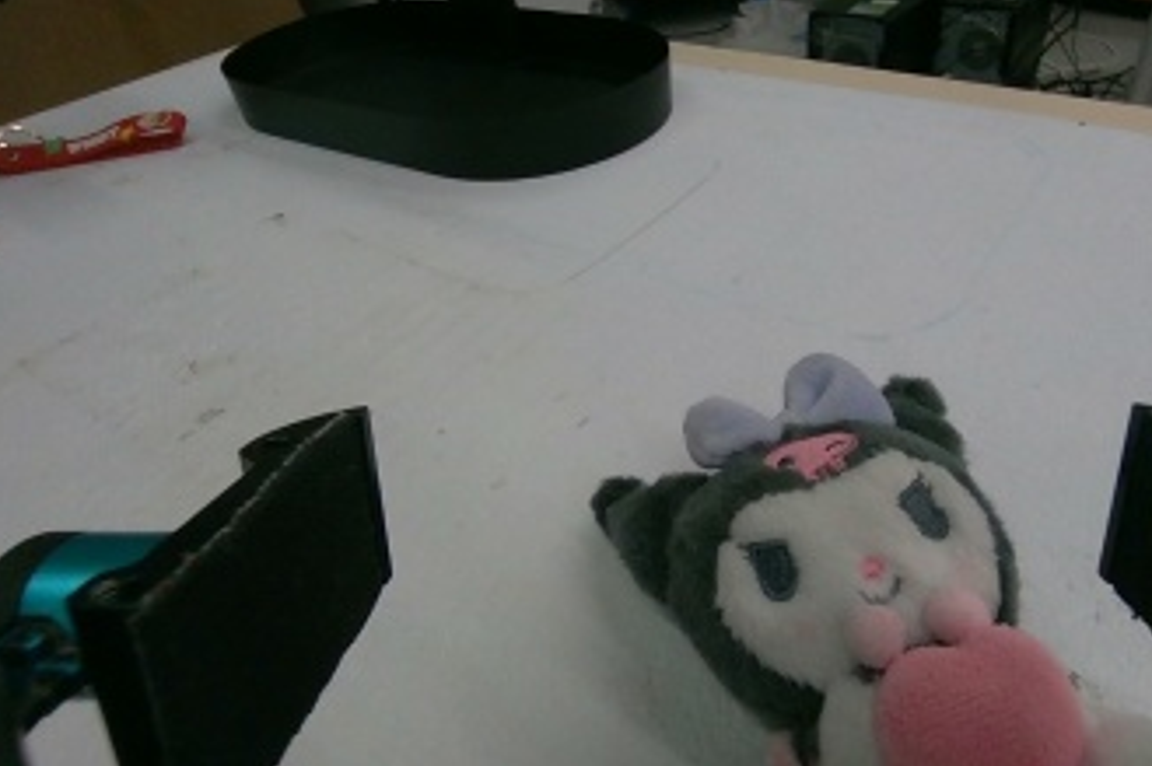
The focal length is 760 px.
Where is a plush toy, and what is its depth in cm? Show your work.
Location: (817, 554)
Endpoints: (770, 758), (1014, 581)
Apparent size = sqrt((1014 - 770)^2 + (758 - 581)^2) = 301 px
Physical size: about 5.3 cm
Distance from the camera = focal length * physical size / apparent size = 760 * 5.3 / 301 = 13.4 cm
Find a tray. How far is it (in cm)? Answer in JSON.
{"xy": [446, 89], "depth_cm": 46.6}
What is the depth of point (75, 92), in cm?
154.2
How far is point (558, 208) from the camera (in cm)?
33.8
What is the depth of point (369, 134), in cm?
38.6
